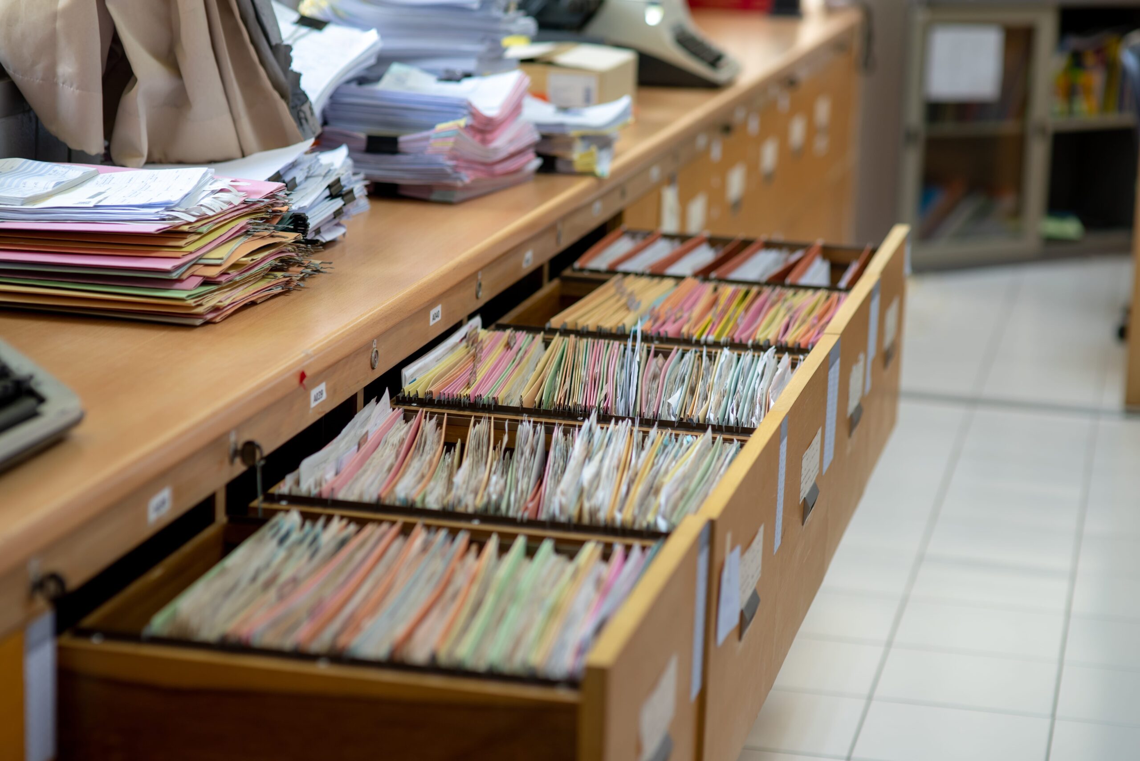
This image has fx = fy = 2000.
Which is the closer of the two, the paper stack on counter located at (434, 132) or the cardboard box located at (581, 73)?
The paper stack on counter

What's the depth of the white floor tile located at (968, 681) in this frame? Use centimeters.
335 cm

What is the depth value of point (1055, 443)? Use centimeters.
450 cm

